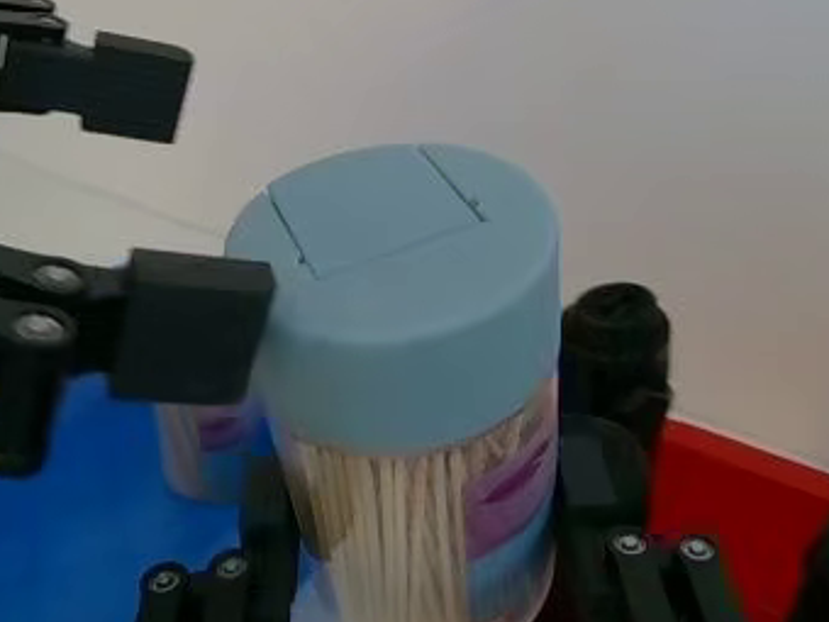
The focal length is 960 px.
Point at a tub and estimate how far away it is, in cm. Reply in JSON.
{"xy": [408, 406], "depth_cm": 12.3}
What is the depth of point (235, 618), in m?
0.134
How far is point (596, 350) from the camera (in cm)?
31.1
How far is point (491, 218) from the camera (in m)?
0.139
